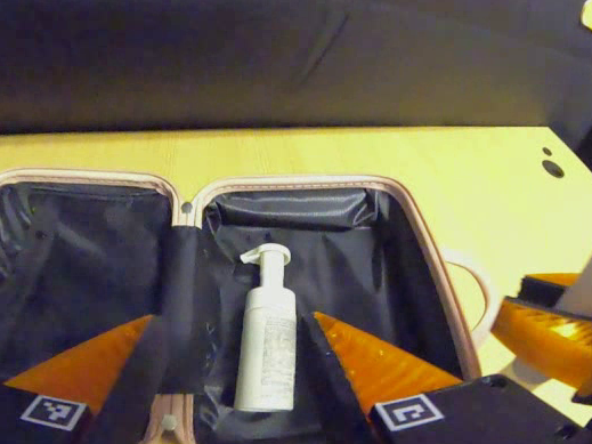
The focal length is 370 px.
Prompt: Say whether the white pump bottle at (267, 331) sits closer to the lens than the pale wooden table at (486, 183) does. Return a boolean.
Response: true

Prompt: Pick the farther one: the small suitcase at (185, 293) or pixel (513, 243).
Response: pixel (513, 243)

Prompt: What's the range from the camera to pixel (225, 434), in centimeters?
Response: 25.4

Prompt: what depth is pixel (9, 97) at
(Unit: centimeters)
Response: 32.7

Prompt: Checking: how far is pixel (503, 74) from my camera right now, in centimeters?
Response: 47.6

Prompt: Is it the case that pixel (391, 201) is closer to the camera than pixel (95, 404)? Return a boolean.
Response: false

